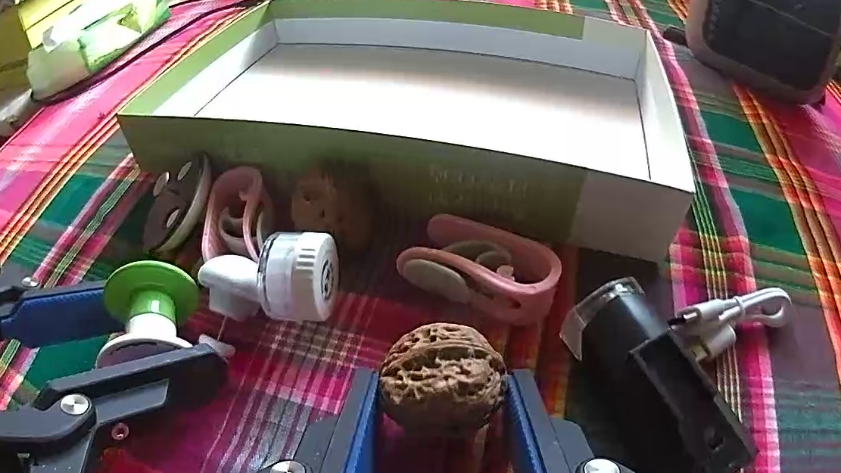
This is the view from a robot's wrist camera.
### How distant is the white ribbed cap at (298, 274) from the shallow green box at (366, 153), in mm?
About 50 millimetres

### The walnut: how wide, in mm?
About 30 millimetres

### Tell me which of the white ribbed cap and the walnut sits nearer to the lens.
The walnut

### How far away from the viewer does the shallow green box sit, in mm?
About 153 millimetres

